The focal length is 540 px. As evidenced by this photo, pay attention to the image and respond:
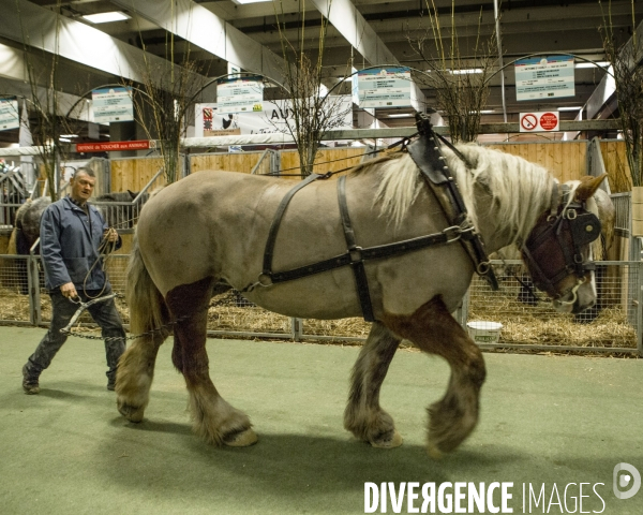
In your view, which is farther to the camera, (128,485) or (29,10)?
(29,10)

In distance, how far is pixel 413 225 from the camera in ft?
7.61

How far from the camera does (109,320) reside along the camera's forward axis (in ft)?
11.8

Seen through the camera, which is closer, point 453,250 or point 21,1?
point 453,250

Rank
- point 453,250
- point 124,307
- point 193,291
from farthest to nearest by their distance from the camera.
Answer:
point 124,307, point 193,291, point 453,250

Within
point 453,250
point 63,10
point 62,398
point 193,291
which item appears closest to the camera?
point 453,250

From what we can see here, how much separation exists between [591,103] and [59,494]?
11048 mm

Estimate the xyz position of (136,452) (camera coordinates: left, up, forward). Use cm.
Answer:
(94, -99, 271)

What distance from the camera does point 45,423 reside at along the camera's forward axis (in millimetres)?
3107

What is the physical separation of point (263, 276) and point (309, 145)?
8.54ft

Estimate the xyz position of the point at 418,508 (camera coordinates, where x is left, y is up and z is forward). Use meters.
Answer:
(-0.39, -1.01, 2.17)

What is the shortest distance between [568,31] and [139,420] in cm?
951

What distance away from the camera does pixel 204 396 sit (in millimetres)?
2773

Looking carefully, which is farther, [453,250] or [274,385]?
[274,385]

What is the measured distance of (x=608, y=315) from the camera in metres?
4.92

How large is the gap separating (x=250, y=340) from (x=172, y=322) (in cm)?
244

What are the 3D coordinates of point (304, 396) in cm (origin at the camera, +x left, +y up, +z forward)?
(11, -92, 356)

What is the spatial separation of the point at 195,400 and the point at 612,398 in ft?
8.57

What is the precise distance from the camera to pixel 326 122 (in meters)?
5.06

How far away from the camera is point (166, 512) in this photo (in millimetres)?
2145

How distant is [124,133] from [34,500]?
10.4 m

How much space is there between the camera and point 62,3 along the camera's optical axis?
291 inches

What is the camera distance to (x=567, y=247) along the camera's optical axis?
7.65ft
